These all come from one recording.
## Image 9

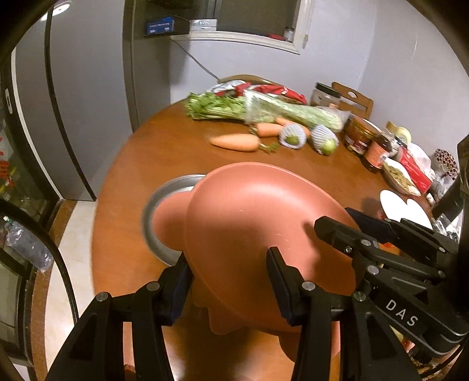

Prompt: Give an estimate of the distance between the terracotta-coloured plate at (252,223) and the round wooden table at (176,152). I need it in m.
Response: 0.229 m.

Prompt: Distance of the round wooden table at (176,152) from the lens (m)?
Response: 0.306 m.

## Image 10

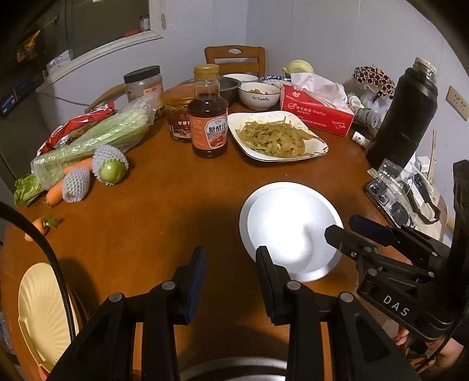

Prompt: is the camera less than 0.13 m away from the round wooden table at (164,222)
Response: No.

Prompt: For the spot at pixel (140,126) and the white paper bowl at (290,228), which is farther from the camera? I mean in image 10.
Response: The spot at pixel (140,126).

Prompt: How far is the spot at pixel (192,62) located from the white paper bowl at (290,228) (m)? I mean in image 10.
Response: 1.320 m.

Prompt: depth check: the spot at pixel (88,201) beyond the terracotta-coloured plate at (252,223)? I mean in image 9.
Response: Yes.

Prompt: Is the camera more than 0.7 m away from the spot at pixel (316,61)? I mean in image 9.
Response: Yes.

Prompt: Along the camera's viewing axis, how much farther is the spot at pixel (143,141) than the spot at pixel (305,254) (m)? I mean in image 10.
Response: 0.168 m.

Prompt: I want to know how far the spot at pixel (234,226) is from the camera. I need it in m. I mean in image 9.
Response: 0.138 m.

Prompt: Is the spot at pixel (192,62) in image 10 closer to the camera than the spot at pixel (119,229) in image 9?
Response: No.

